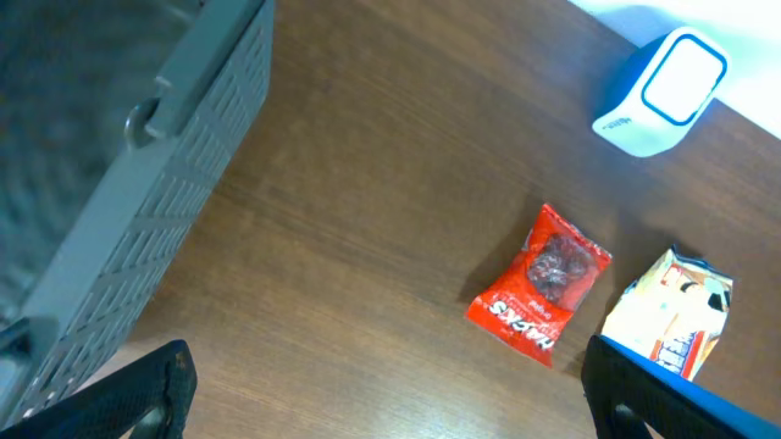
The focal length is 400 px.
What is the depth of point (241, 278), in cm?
41.8
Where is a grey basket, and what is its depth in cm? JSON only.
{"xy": [71, 310], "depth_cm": 14.8}
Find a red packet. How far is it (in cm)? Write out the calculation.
Pixel: (525, 309)
Edges: (506, 342), (579, 230)
Span in pixels = sqrt((579 - 506)^2 + (342 - 230)^2) = 134 px
True span: about 15.9 cm
Distance = focal length * true span / span in pixels = 400 * 15.9 / 134 = 47.5 cm
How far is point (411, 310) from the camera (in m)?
0.454
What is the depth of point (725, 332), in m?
0.542
